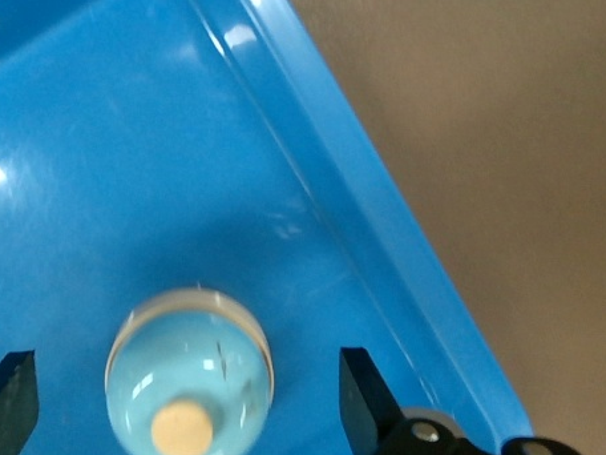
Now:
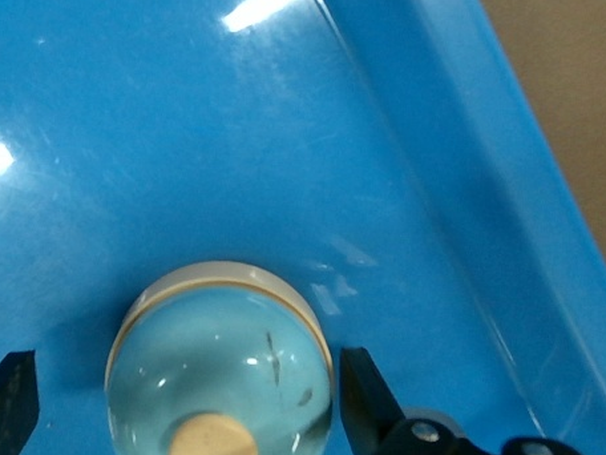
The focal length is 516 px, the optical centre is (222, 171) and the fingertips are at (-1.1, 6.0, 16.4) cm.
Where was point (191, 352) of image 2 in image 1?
[166, 360]
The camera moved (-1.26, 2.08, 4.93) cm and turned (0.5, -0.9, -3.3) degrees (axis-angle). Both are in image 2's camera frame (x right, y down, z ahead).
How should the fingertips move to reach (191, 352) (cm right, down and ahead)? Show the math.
In image 1: (166, 360)
Lens distortion: small
With the camera's turn undone = (166, 360) rotated by (-0.5, 0.9, 3.3) degrees = (163, 361)
Disparity in x = 163 - 191 = -28 px
Pixels from centre = 163 - 222 = -59 px
Depth = (focal length * move right - pixels from centre * move ahead) / disparity = (516 * (-1.26) - (-59) * 4.93) / (-28) = (-650.16 - (-290.87)) / (-28) = -359.29 / (-28) = 12.8 cm
Right of the camera = (x - centre x) * depth / focal length = (191 - 222) * 12.8 / 516 = -0.8 cm
Down from the camera = (y - centre y) * depth / focal length = (352 - 171) * 12.8 / 516 = 4.5 cm
Offset = (right, down, depth) - fingertips = (-0.8, 4.5, 12.8) - (-1.1, 6.0, 16.4) = (0.3, -1.5, -3.6) cm
Between the fingers? no
